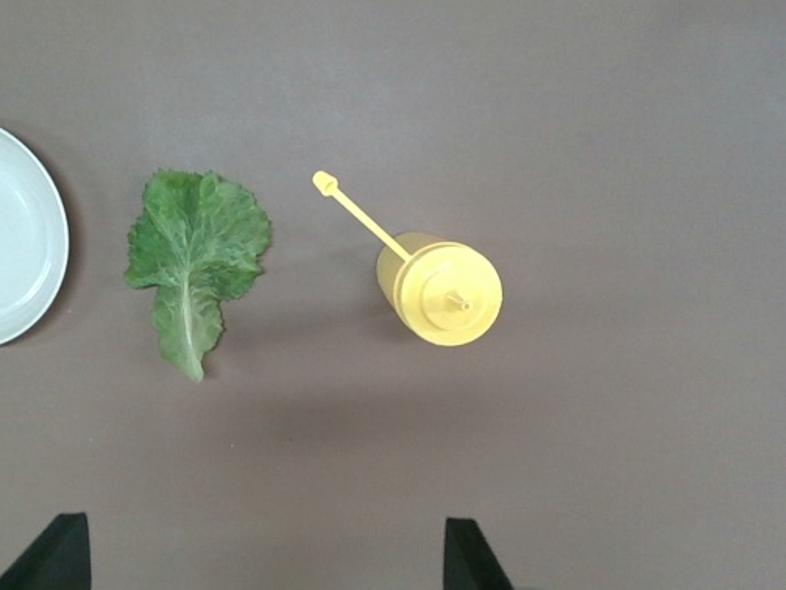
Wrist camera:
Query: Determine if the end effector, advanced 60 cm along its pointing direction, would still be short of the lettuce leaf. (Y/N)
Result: N.
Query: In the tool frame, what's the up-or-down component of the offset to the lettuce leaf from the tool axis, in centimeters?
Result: 8.3 cm up.
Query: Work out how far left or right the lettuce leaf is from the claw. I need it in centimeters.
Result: 8.0 cm to the left.
